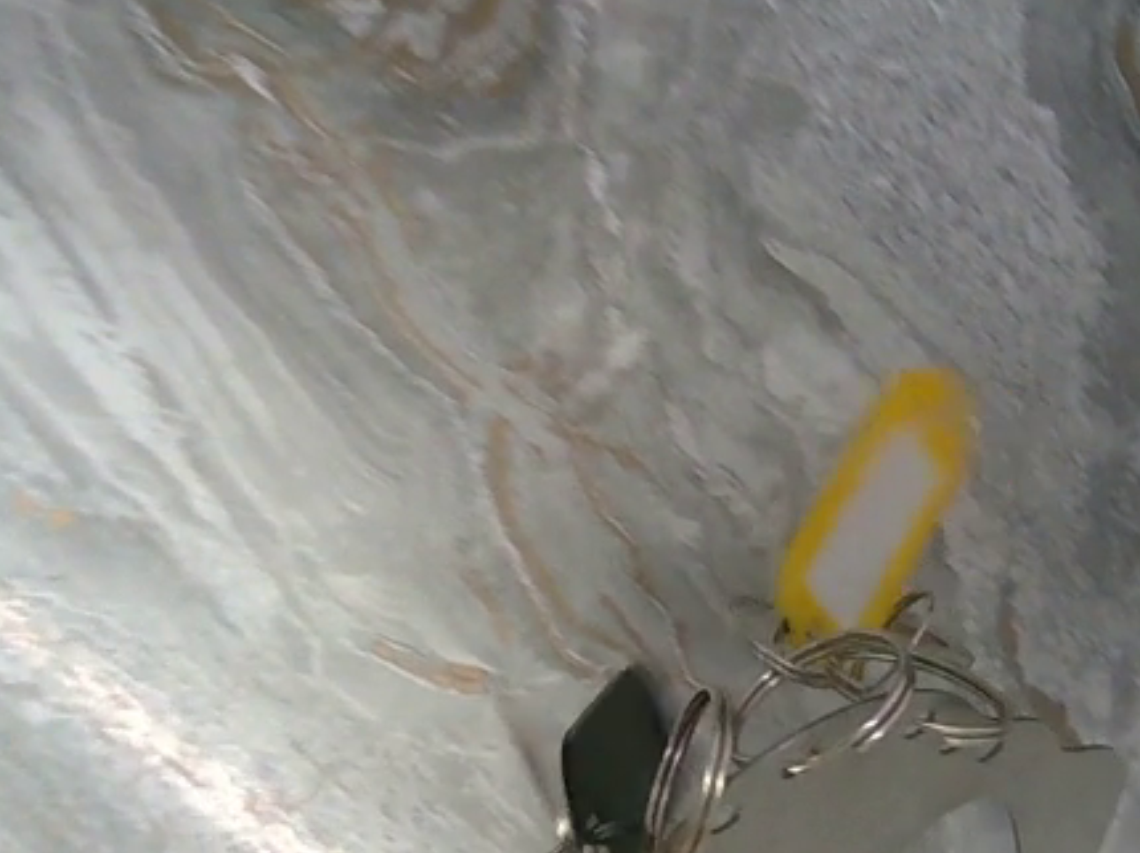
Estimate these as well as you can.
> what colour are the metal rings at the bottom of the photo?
the metal rings are silver.
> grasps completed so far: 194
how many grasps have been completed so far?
194 grasps
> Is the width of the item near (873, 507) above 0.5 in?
Yes.
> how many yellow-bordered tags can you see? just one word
one
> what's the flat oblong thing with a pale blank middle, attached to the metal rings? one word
tag
